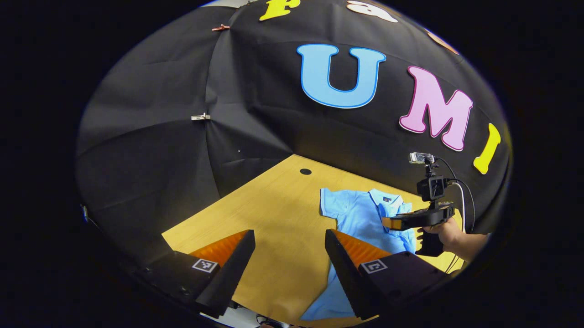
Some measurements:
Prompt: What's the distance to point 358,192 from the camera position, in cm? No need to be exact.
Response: Approximately 54 centimeters

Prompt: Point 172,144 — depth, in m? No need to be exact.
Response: Approximately 0.49 meters

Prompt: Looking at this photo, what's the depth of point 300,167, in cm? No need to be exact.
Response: Approximately 68 centimeters

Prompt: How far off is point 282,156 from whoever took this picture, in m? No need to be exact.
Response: Approximately 0.80 meters

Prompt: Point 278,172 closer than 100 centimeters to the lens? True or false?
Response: True

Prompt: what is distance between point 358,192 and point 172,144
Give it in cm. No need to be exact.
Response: Approximately 84 centimeters

